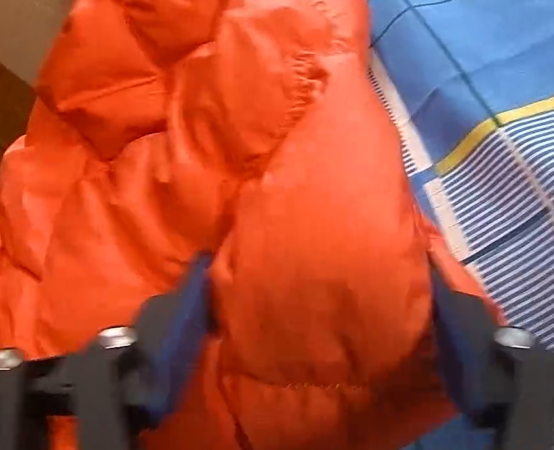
Question: Distance of the point at 548,342 from camera < 17cm?
a: Yes
b: No
Answer: a: Yes

Question: Distance of the point at 357,208 from camera < 6.1cm?
a: No
b: Yes
Answer: a: No

Question: Distance of the point at 431,328 from camera < 20cm?
a: Yes
b: No
Answer: a: Yes

